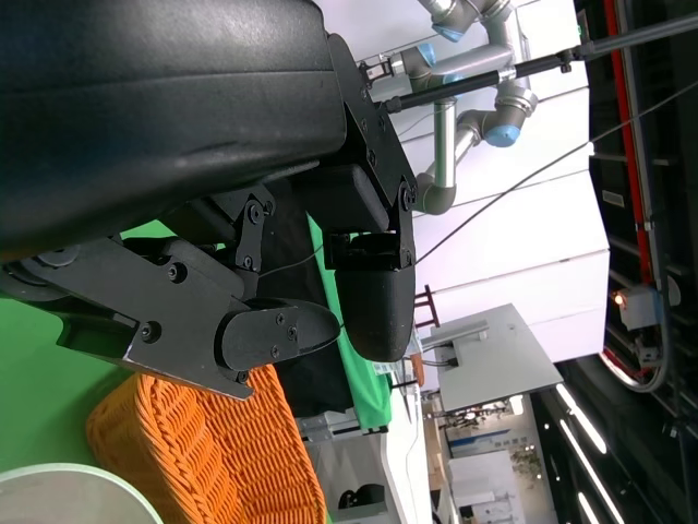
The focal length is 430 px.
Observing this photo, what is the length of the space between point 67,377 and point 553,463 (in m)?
5.146

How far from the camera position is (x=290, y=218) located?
33.51 inches

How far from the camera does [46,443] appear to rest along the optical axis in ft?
0.920

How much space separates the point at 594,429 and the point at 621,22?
149.93 inches

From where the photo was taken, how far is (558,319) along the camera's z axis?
6.680ft

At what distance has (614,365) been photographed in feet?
14.056

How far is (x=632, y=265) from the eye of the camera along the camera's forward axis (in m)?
3.871

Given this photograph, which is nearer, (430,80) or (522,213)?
(430,80)

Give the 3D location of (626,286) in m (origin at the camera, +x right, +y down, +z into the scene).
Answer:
(2.477, 0.219, 3.854)

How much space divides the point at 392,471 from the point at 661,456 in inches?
163.99

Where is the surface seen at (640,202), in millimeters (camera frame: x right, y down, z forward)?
(2252, -475, 3324)

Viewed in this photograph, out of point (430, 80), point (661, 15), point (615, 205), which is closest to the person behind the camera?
point (430, 80)

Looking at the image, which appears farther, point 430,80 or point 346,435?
point 430,80

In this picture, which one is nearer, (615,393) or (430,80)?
(430,80)

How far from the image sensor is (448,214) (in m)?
1.915

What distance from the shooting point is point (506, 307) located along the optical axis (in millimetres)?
1628

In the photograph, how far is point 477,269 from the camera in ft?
6.284

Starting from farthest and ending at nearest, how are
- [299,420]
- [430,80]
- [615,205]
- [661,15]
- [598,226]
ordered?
[615,205] → [661,15] → [598,226] → [430,80] → [299,420]

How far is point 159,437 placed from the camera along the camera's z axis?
0.271m

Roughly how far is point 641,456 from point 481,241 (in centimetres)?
361.4

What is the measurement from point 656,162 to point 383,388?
318.5 centimetres

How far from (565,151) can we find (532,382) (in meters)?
1.081

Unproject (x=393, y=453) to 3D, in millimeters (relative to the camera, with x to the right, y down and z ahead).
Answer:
(94, 483, 1073)
